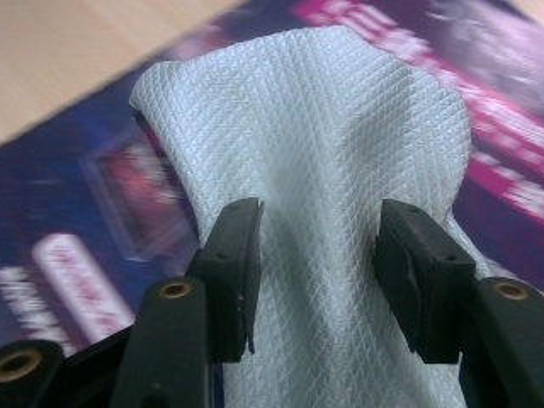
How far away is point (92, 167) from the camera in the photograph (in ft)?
0.408

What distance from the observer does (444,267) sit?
2.54 inches

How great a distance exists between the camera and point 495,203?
0.123 meters

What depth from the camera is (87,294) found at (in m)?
0.107

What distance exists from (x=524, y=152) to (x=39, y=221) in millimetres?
167

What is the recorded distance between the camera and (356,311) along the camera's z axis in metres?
0.086

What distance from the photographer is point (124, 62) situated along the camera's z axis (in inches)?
6.22

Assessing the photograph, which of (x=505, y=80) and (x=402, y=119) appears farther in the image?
(x=505, y=80)

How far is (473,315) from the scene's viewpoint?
6.2 cm

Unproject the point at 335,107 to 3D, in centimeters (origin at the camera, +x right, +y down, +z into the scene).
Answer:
(1.7, -2.5, 9.7)

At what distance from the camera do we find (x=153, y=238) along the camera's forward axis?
0.115m

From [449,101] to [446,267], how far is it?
6.3 centimetres

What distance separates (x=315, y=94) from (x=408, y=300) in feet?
0.190

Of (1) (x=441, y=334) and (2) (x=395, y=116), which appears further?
(2) (x=395, y=116)

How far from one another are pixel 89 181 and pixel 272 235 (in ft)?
0.217

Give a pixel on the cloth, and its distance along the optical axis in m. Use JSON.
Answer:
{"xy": [308, 111], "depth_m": 0.099}

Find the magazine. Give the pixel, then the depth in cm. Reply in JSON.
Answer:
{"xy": [539, 143], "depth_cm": 13.3}

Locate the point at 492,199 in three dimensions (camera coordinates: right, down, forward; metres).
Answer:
(0.076, -0.001, 0.124)

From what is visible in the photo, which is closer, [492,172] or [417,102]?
[417,102]
